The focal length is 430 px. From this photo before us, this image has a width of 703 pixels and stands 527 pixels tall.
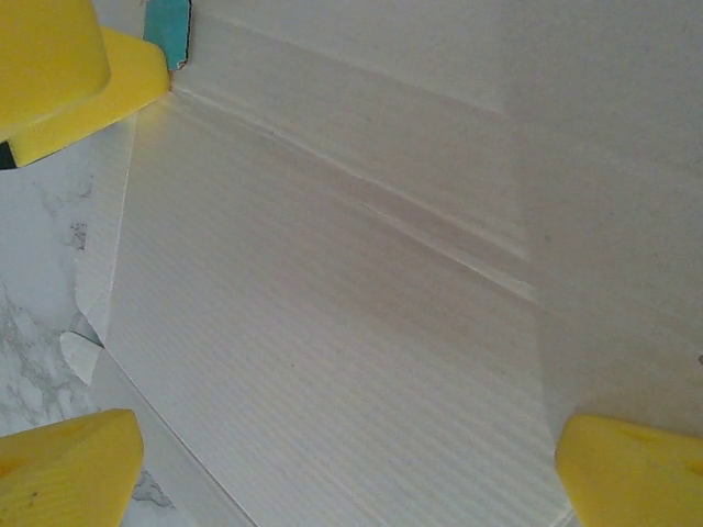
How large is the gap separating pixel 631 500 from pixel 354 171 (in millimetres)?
91

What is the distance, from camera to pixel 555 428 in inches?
3.72

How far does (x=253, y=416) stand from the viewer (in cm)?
15.4

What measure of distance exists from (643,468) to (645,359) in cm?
2.2

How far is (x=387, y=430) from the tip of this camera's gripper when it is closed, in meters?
0.031

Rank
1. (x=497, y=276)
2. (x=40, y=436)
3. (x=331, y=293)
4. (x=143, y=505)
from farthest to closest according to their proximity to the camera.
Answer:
1. (x=143, y=505)
2. (x=331, y=293)
3. (x=497, y=276)
4. (x=40, y=436)

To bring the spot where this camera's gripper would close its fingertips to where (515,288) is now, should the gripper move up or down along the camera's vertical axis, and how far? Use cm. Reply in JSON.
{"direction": "up", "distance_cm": 3.1}

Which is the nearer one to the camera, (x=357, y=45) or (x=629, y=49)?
(x=629, y=49)

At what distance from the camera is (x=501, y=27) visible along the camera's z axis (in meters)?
0.090

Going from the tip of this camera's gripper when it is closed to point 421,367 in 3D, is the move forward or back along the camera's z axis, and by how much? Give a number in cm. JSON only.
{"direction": "forward", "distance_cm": 1.9}

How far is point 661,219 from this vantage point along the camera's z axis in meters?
0.079

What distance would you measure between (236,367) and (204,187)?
65 mm

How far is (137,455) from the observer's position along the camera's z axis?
0.307ft

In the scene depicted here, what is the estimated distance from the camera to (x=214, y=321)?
6.28 inches

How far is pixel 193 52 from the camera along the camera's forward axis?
0.482ft

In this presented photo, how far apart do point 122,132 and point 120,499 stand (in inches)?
5.79

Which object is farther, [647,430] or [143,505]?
[143,505]

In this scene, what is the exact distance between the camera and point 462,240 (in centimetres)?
10.1

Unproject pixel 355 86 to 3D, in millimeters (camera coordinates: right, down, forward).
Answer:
(1, -47, 112)

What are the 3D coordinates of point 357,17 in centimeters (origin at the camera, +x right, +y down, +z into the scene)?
(0.2, -6.4, 10.9)

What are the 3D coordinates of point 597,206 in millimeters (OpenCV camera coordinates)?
(48, -12, 84)

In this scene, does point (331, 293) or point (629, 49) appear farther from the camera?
point (331, 293)

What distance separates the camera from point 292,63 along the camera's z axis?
0.404ft

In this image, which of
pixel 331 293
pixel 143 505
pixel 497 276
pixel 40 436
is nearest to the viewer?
pixel 40 436

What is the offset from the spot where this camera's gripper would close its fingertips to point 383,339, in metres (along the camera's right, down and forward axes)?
(0.008, -0.016, 0.024)

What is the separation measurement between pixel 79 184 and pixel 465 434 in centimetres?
20.6
